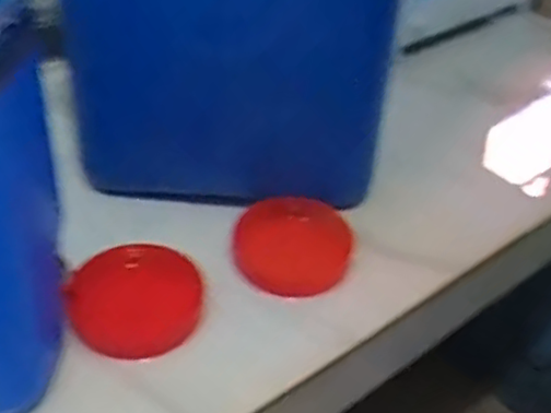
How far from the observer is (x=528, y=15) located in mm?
1535

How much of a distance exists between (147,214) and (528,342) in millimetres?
939

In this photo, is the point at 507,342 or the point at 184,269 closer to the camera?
the point at 184,269

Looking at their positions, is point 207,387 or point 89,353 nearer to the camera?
point 89,353

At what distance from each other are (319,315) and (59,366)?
0.782ft

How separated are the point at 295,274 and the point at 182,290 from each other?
199mm

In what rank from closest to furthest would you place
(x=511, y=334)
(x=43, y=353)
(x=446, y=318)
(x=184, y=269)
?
(x=43, y=353) → (x=184, y=269) → (x=446, y=318) → (x=511, y=334)

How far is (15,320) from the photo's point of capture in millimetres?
565

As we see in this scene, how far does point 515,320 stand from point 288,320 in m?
0.827

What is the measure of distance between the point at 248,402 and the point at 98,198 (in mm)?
287

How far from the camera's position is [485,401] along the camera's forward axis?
5.369ft

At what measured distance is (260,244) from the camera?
876 mm

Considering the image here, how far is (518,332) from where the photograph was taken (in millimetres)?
1462

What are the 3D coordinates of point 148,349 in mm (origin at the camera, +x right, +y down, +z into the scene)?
(-121, 135, 728)

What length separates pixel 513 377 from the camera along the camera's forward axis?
158.6 cm

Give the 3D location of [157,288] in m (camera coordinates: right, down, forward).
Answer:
(-0.109, 0.076, 0.710)

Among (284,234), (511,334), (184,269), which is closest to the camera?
(184,269)

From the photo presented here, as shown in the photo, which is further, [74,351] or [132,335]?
[132,335]

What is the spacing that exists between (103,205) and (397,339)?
2.154 feet

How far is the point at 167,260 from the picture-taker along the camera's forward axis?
70.7 centimetres

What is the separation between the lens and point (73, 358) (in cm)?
63.3

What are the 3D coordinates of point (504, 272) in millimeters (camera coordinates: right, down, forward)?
(353, 102, 1167)

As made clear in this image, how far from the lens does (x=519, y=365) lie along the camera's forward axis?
1557 mm
